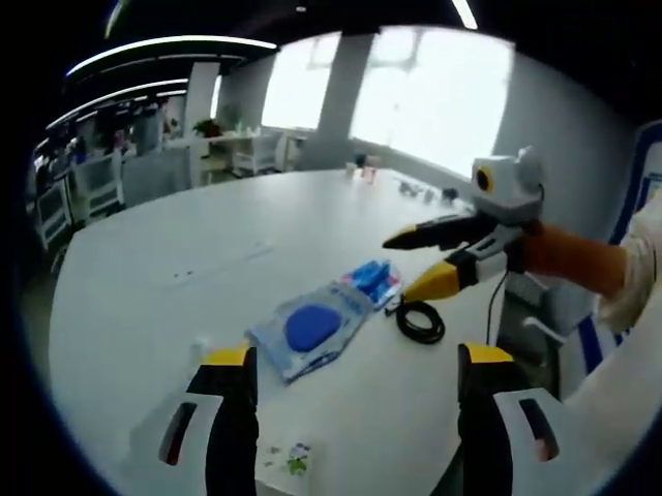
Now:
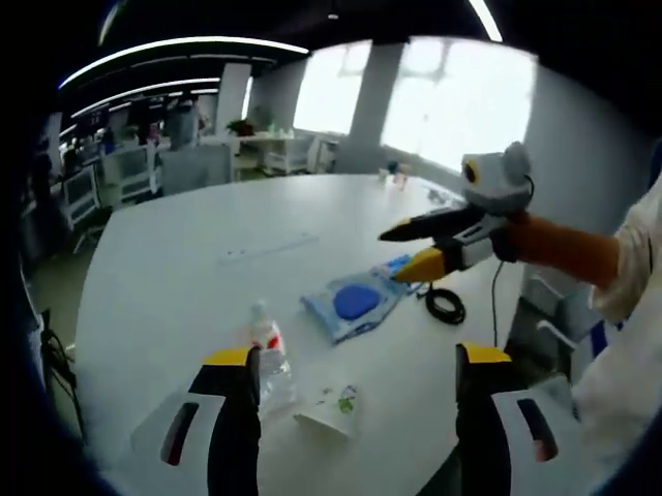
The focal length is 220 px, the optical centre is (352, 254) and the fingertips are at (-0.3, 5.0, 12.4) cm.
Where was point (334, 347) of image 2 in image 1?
[285, 390]
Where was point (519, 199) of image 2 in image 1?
[534, 209]
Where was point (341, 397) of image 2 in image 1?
[291, 457]
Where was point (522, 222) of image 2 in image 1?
[537, 233]
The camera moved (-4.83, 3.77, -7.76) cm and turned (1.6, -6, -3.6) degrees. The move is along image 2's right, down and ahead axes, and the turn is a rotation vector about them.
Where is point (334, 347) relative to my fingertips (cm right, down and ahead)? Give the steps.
In image 1: (285, 390)
Lens distortion: too large to triangulate
Estimated depth: about 34.9 cm
Right of the camera: about -3.0 cm
Down from the camera: about 15.7 cm
Offset = (right, down, depth) - fingertips = (-3.0, 15.7, 34.9) - (-0.3, 5.0, 12.4) = (-2.7, 10.7, 22.5) cm
Between the fingers? no
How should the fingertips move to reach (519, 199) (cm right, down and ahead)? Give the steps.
In image 1: (534, 209)
Lens distortion: too large to triangulate
Estimated depth: about 17.4 cm
Right of the camera: about 17.4 cm
Down from the camera: about -5.7 cm
Offset = (right, down, depth) - fingertips = (17.4, -5.7, 17.4) - (-0.3, 5.0, 12.4) = (17.7, -10.7, 5.0) cm
Between the fingers? no
